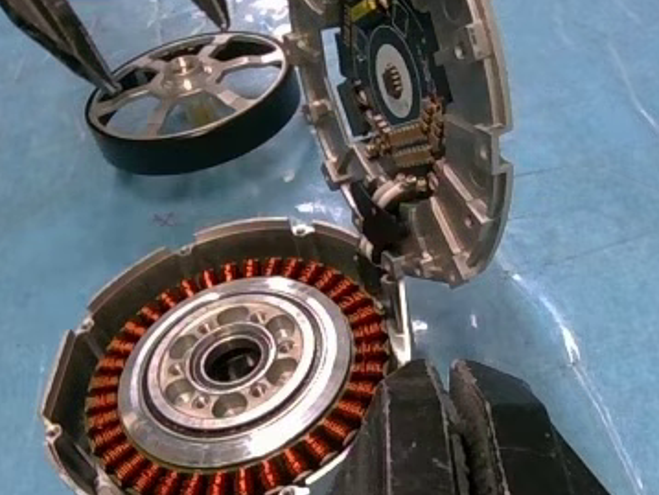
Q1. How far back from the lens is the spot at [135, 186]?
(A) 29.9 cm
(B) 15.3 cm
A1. (A)

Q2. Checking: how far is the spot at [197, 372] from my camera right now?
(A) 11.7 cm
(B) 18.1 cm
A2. (B)

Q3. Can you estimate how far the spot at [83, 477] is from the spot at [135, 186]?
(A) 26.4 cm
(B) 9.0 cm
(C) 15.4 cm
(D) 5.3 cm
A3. (C)

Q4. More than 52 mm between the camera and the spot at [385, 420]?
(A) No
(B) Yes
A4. (B)

